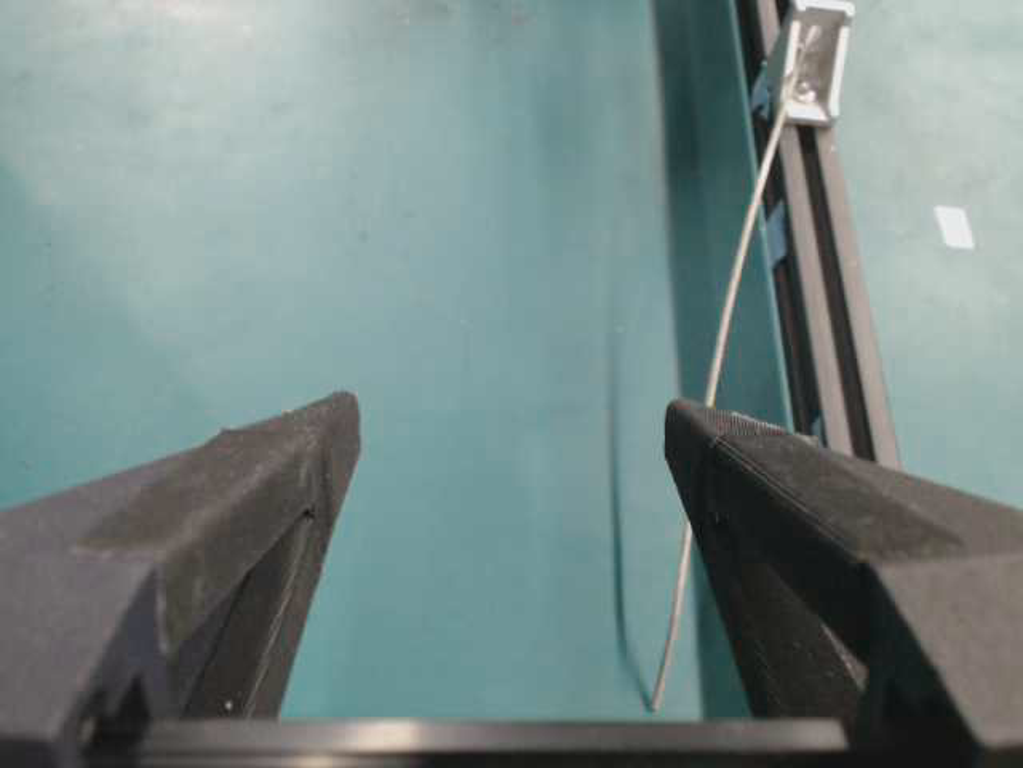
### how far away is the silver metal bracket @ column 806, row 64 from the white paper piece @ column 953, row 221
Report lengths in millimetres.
85 mm

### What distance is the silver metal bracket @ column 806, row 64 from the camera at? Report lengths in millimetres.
331 mm

